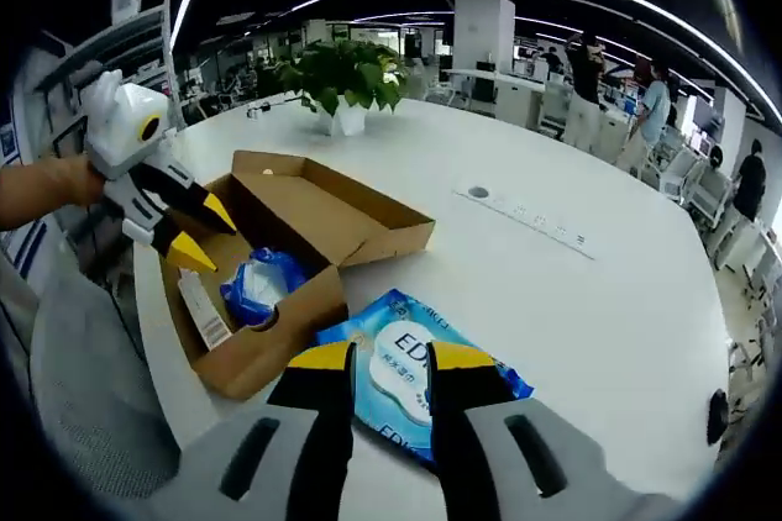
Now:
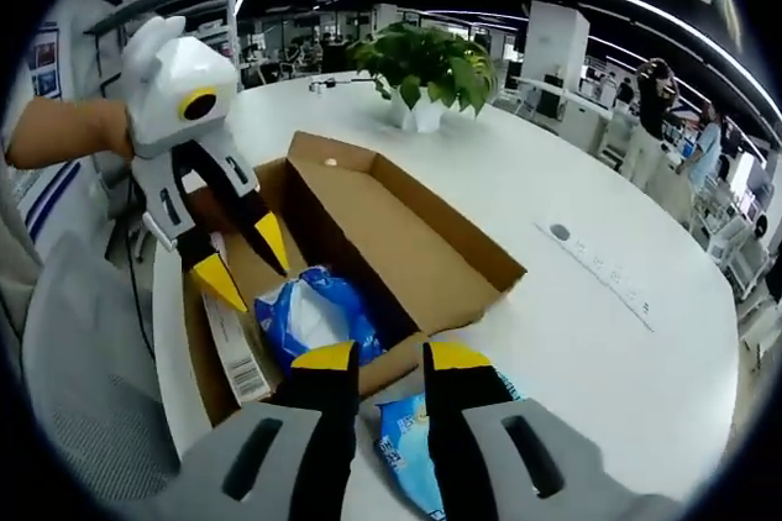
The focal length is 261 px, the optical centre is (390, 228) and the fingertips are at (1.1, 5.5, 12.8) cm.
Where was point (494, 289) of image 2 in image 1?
[411, 241]
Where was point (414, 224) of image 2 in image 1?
[340, 206]
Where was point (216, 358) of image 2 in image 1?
[192, 323]
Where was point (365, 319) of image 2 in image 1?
[301, 276]
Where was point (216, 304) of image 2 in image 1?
[189, 278]
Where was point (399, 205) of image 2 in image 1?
[327, 196]
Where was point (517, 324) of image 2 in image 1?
[438, 267]
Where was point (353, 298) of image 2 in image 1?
[290, 263]
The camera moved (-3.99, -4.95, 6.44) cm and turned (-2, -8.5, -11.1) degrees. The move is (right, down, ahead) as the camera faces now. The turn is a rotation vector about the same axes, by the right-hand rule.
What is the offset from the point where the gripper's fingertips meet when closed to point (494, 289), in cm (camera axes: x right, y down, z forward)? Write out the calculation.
In image 1: (411, 241)
Lens distortion: too large to triangulate
Estimated depth: about 26.5 cm
Right of the camera: about 11.4 cm
Down from the camera: about 6.7 cm
From the fingertips = (right, down, depth) - fingertips = (11.4, 6.7, 26.5) - (1.1, 5.5, 12.8) = (10.3, 1.2, 13.7) cm
Between the fingers? no
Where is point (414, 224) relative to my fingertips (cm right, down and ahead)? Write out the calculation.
In image 1: (340, 206)
Lens distortion: small
With the camera's turn undone = (340, 206) rotated by (2, 8.5, 11.1) degrees = (385, 192)
Parallax in y = 192 - 224 = -32 px
Pixels from centre = 192 - 228 = -36 px
Depth = (focal length * move down - pixels from centre * move ahead) / parallax = (261 * (-4.95) - (-36) * 6.44) / (-32) = (-1291.95 - (-231.84)) / (-32) = -1060.11 / (-32) = 33.1 cm
Right of the camera = (x - centre x) * depth / focal length = (414 - 390) * 33.1 / 261 = 3.0 cm
Down from the camera = (y - centre y) * depth / focal length = (224 - 228) * 33.1 / 261 = -0.5 cm
From the fingertips = (right, down, depth) - fingertips = (3.0, -0.5, 33.1) - (1.1, 5.5, 12.8) = (1.9, -6.0, 20.3) cm
Between the fingers? no
